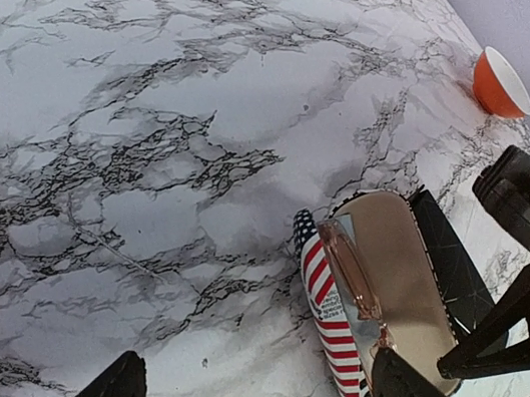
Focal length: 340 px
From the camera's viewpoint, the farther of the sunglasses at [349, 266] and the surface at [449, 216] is the surface at [449, 216].
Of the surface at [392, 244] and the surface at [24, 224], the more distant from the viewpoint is the surface at [392, 244].
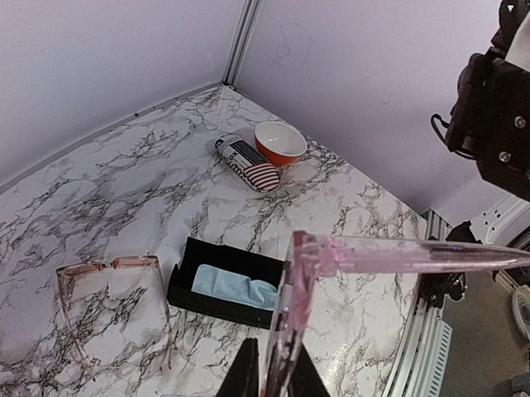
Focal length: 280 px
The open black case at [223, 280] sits 385 mm from the camera.
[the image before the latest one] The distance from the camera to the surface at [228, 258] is 198 mm.
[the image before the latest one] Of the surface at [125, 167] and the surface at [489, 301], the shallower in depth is the surface at [125, 167].
